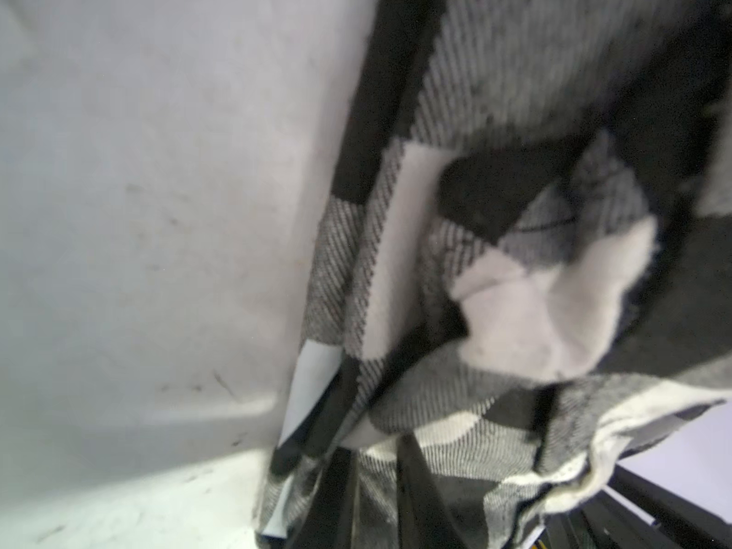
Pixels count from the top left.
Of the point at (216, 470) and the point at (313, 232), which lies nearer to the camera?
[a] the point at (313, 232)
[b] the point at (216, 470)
[a] the point at (313, 232)
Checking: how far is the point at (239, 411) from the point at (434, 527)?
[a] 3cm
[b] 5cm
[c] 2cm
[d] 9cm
[b] 5cm
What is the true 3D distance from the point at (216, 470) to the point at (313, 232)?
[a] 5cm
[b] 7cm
[b] 7cm
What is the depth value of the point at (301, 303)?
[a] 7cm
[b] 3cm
[a] 7cm
